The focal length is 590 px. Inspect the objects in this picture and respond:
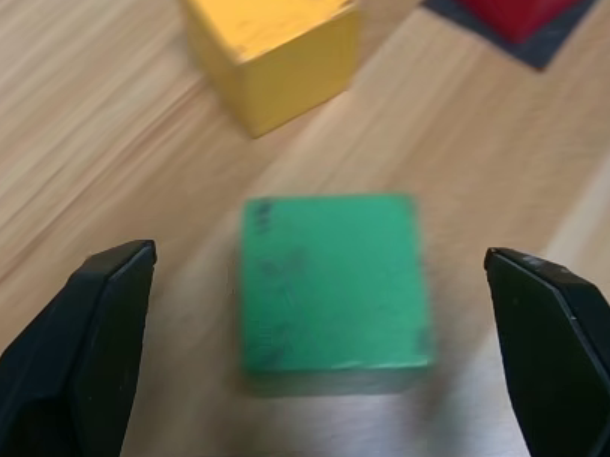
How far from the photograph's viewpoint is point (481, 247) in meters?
0.171

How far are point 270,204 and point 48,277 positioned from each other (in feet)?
0.245

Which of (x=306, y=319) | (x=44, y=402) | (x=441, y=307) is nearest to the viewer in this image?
(x=44, y=402)

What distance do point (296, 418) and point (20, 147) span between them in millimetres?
118

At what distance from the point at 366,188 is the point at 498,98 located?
0.055m

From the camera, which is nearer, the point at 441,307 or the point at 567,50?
the point at 441,307

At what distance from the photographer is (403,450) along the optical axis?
0.483ft

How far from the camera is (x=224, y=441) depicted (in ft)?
0.482

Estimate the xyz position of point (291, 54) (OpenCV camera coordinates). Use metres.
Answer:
(-0.004, -0.046, 0.159)

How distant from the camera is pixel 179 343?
6.18 inches

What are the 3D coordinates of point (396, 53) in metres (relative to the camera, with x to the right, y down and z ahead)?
(0.031, -0.059, 0.200)

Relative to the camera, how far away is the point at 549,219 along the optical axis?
0.576 feet

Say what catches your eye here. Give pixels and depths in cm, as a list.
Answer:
- green block (331, 280): 12.4 cm

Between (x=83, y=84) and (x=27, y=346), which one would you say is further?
(x=83, y=84)

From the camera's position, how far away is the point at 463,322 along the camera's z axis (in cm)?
16.2

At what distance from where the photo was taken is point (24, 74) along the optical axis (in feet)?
0.633

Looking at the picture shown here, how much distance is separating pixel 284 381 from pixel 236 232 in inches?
2.25

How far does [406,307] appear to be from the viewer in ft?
0.402
